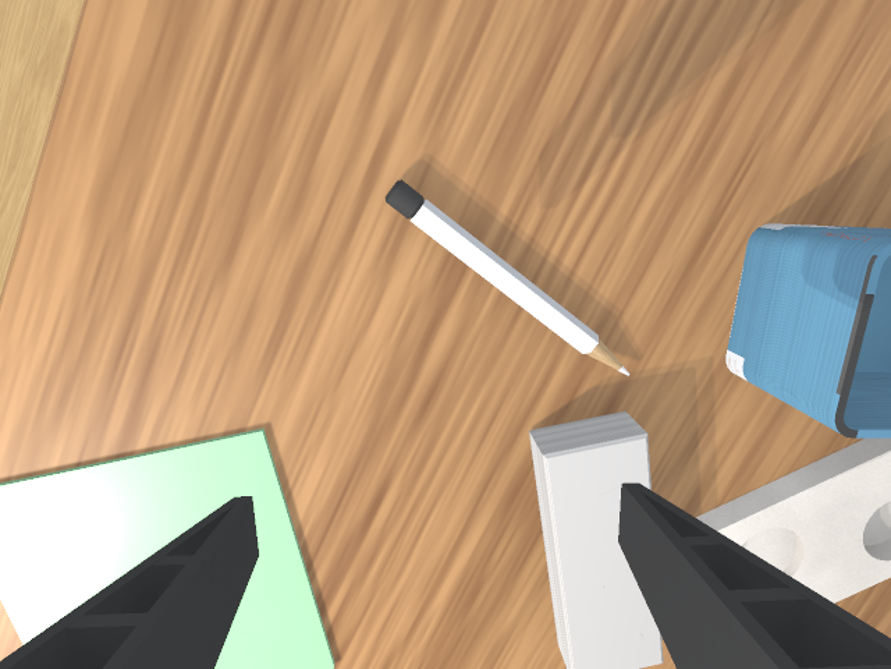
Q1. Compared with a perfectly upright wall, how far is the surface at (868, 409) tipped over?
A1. 0 deg

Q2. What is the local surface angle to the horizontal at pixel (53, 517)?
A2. 0 deg

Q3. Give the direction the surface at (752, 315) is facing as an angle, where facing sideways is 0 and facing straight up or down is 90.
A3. 0 deg

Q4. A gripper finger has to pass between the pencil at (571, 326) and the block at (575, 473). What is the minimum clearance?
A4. 0.014 m

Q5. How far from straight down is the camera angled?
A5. 17 deg

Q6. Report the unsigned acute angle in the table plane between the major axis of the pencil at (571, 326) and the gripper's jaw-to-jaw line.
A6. 39 deg

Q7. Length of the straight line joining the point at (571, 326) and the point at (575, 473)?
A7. 0.046 m

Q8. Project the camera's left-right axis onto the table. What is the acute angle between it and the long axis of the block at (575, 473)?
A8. 80 deg

